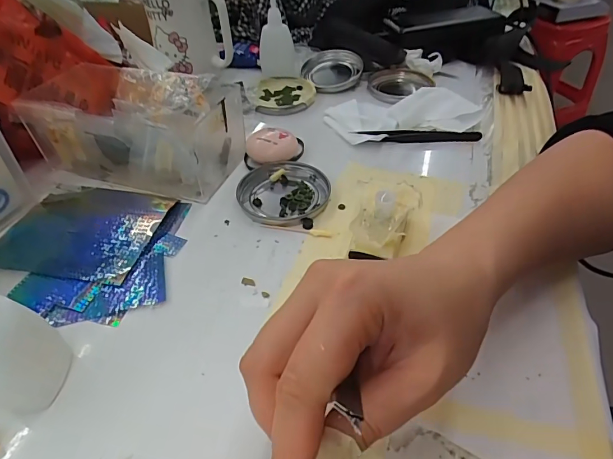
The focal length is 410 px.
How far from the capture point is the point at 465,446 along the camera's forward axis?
21.2 centimetres

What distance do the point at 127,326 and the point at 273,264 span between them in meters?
0.11

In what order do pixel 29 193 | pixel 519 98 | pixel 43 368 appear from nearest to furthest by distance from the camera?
pixel 43 368 < pixel 29 193 < pixel 519 98

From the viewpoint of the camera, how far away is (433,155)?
414 mm

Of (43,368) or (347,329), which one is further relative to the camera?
(43,368)

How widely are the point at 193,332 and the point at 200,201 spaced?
0.433ft

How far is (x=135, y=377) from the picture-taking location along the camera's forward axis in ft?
0.80

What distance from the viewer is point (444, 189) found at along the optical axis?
1.193ft

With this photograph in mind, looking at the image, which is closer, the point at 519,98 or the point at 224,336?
the point at 224,336

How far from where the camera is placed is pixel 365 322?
5.85 inches

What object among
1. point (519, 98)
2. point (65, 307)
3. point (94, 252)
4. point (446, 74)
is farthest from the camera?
point (446, 74)

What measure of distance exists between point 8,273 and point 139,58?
276mm

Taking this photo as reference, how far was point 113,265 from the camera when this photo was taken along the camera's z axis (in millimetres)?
305

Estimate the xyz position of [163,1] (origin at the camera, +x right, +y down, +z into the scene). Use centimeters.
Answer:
(-15.5, -24.8, 44.9)

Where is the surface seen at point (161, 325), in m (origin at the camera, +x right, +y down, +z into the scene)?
(-0.094, 0.062, 0.268)

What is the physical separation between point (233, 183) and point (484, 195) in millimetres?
224

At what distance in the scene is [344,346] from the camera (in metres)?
0.14

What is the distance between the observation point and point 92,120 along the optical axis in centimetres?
34.0

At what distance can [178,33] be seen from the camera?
0.47 meters

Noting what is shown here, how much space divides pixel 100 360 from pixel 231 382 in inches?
3.34

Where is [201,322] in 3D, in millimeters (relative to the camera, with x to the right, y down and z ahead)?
(-68, 61, 268)

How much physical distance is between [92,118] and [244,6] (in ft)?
1.28
